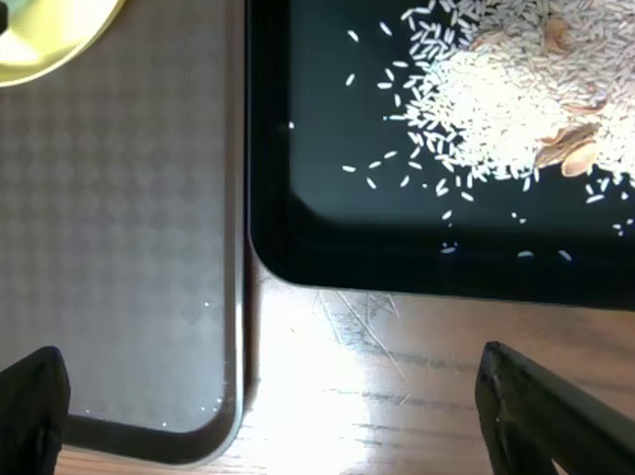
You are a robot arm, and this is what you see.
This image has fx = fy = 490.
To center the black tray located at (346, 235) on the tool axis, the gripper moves 4.2 centimeters right and 4.6 centimeters down.
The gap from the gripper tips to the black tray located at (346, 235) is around 16.3 centimeters.
